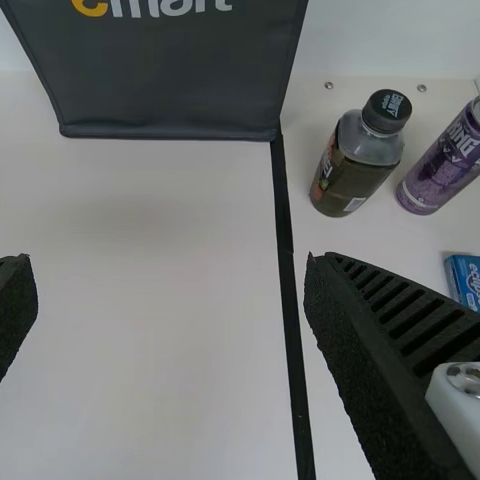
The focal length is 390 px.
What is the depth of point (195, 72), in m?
0.440
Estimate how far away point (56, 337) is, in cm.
42.8
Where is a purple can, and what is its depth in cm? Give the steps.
Location: (458, 155)
Edge pixels: (441, 134), (479, 174)
Apparent size = √((479 - 441)² + (174 - 134)²) = 55 px
Actual size ≈ 5.6 cm
Depth = focal length × actual size / apparent size = 390 × 5.6 / 55 = 39.7 cm
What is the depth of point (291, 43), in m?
0.410
